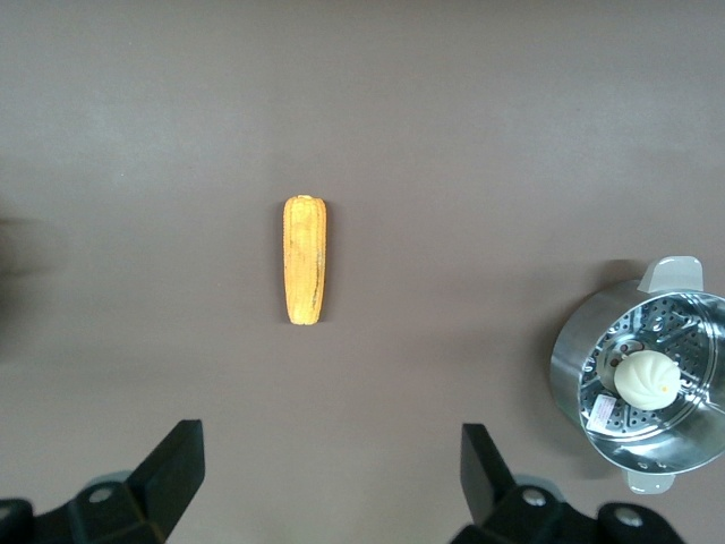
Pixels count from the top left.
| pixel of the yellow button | Can't see any yellow button. |
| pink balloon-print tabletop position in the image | Not in this picture. |
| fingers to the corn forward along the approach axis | 354 mm. |
